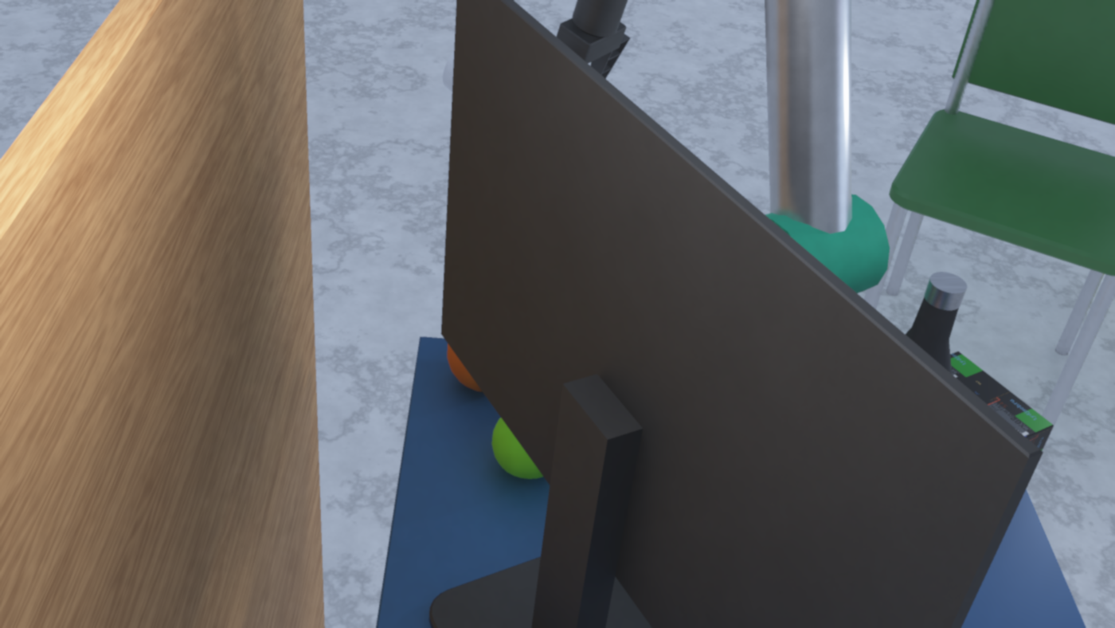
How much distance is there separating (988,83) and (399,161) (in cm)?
139.1

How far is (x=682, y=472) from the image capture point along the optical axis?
27.32 inches

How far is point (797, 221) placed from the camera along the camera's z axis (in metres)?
1.039

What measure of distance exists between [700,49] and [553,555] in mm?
3065

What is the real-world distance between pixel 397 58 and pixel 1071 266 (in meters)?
1.896

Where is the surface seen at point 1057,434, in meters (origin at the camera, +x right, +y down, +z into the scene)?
(0.994, 0.240, 2.373)

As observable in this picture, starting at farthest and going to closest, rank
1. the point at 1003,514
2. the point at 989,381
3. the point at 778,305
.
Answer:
1. the point at 989,381
2. the point at 778,305
3. the point at 1003,514

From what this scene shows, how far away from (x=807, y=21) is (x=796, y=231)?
0.578 feet

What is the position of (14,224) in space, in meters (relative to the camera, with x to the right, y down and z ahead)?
(-0.202, -0.033, 0.444)

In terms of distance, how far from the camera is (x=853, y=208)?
3.497 ft

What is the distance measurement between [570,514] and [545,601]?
105mm

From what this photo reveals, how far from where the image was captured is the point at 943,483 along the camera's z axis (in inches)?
19.78

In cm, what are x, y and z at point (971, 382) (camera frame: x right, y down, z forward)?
(38.5, 6.3, 111.1)

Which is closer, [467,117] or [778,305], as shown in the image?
[778,305]

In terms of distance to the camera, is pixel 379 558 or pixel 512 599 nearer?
pixel 512 599

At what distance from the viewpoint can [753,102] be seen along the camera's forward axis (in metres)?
3.429

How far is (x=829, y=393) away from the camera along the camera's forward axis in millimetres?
556

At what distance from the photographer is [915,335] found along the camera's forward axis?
995mm

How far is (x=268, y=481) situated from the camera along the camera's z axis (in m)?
1.027

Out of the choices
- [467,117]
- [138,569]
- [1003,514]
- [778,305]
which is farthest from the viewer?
[467,117]

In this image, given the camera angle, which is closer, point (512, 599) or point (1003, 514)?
point (1003, 514)

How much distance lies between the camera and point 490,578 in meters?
0.962

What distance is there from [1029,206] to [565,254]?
1645 millimetres
